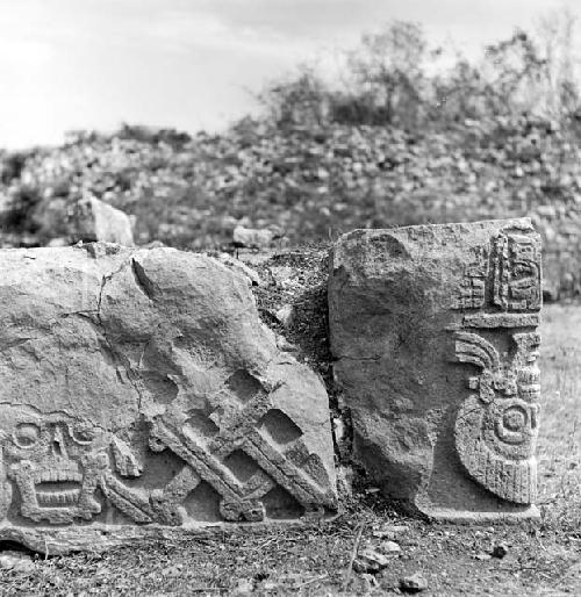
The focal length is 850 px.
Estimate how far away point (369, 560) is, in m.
3.547
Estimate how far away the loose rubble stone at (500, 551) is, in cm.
368.6
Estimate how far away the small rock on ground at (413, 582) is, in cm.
343.5
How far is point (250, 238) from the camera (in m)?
6.555
